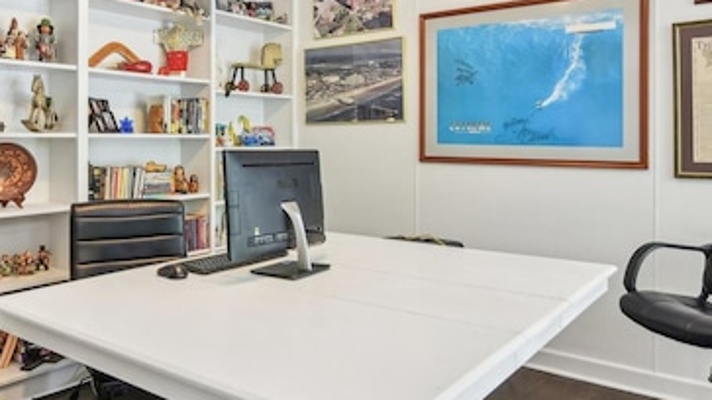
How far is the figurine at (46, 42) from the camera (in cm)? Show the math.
Edges: (46, 18), (44, 61)
True size ≈ 21.6 cm
Size in pixels = √((46 − 44)² + (61 − 18)²) = 43 px
Focal length ≈ 610 px
Depth = focal length × true size ÷ size in pixels = 610 × 21.6 ÷ 43 = 306.4 cm
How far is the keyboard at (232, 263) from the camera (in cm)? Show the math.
Edges: (186, 269), (286, 250)
True size ≈ 34.5 cm
Size in pixels = √((286 − 186)² + (269 − 250)²) = 102 px
Depth = focal length × true size ÷ size in pixels = 610 × 34.5 ÷ 102 = 206.3 cm
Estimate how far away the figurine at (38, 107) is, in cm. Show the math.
Edges: (41, 76), (29, 130)
True size ≈ 27.4 cm
Size in pixels = √((41 − 29)² + (130 − 76)²) = 55 px
Depth = focal length × true size ÷ size in pixels = 610 × 27.4 ÷ 55 = 303.9 cm
